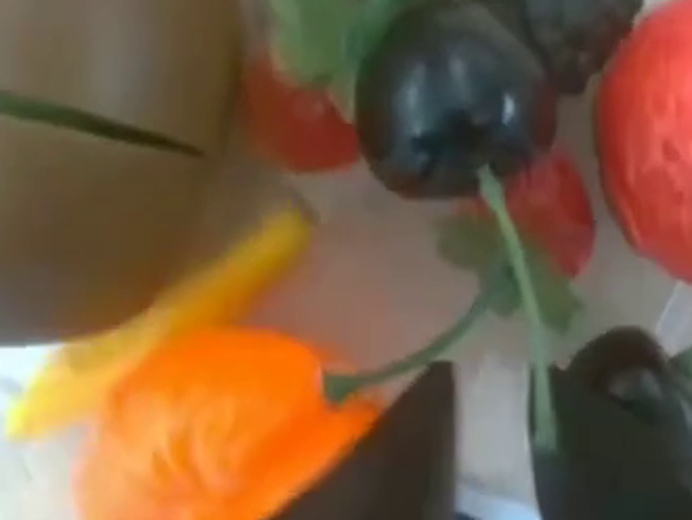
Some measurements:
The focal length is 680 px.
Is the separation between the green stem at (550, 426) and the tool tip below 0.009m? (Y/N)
N
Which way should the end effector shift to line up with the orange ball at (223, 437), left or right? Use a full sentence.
With the gripper as reference, the orange ball at (223, 437) sits to the left.
